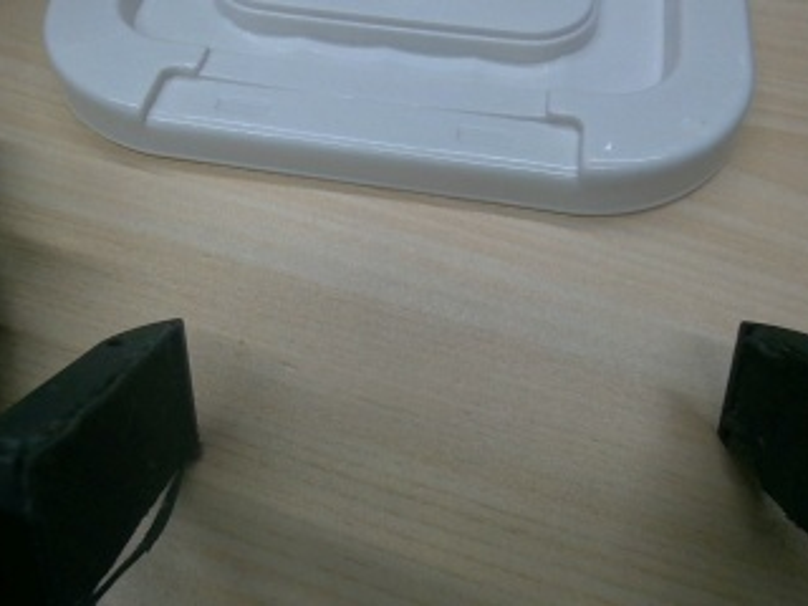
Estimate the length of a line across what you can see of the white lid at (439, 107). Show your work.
Physical size ≈ 14.7 cm
Edge pixels: (74, 107), (746, 107)
Size in pixels = 746 − 74 = 672 px
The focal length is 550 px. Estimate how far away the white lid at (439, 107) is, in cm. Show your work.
Distance from the camera = focal length × physical size / size in pixels = 550 × 14.7 / 672 = 12.0 cm
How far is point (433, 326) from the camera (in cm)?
10.6
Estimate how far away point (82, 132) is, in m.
0.130
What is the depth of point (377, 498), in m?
0.092
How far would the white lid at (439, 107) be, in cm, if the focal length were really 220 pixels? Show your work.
Distance from the camera = focal length × physical size / size in pixels = 220 × 14.7 / 672 = 4.8 cm
